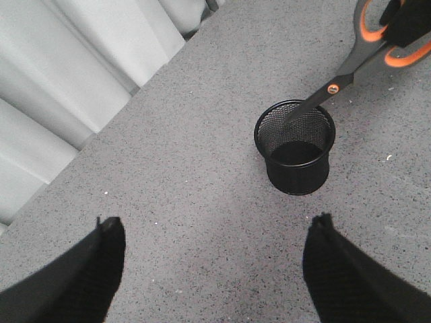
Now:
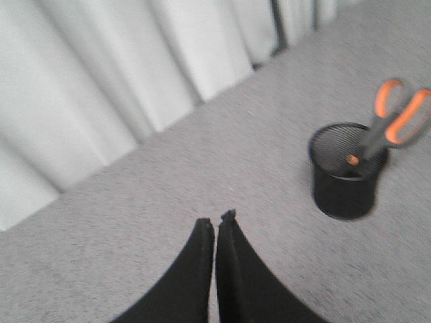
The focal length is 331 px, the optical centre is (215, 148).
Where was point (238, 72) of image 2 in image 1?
[169, 48]
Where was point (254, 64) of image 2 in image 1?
[185, 34]
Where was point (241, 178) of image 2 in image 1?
[194, 168]
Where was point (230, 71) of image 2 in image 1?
[160, 50]
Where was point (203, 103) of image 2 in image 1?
[139, 90]
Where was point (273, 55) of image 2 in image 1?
[204, 19]
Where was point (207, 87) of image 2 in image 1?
[138, 73]
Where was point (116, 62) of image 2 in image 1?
[21, 72]
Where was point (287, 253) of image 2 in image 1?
[253, 238]
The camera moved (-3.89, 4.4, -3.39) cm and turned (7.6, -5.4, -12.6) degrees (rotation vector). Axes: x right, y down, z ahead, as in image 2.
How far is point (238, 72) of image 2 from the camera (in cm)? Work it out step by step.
In image 1: (169, 48)
Lens distortion: small
Corrected for the turn = (169, 48) rotated by (-7.6, 5.4, 12.6) degrees = (219, 91)
Disparity in x = 219 - 238 = -19 px
Pixels from centre = 219 - 215 = 4 px
Depth = (focal length · move right - pixels from centre · move ahead) / disparity = (331 · (-3.89) - 4 · (-3.39)) / (-19) = (-1287.59 - (-13.56)) / (-19) = -1274.03 / (-19) = 67.1 cm
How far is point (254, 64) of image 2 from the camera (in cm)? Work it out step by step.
In image 1: (185, 34)
Lens distortion: small
Corrected for the turn = (185, 34) rotated by (-7.6, 5.4, 12.6) degrees = (237, 81)
Disparity in x = 237 - 254 = -17 px
Pixels from centre = 237 - 215 = 22 px
Depth = (focal length · move right - pixels from centre · move ahead) / disparity = (331 · (-3.89) - 22 · (-3.39)) / (-17) = (-1287.59 - (-74.58)) / (-17) = -1213.01 / (-17) = 71.4 cm
